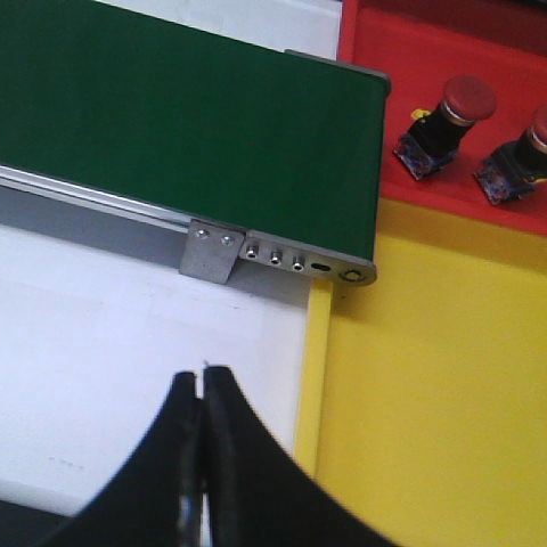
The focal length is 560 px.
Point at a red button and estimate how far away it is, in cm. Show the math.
Position in the image: (470, 97)
Endpoints: (443, 98), (495, 98)
Apparent span = 495 − 443 = 52 px
True span ≈ 3.5 cm
Distance = focal length × true span ÷ apparent span = 560 × 3.5 ÷ 52 = 37.7 cm
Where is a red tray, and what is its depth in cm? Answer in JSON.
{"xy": [505, 42], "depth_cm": 53.6}
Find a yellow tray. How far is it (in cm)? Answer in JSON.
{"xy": [432, 424], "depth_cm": 35.6}
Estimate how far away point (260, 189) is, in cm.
33.9
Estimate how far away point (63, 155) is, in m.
0.331
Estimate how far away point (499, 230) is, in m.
0.400
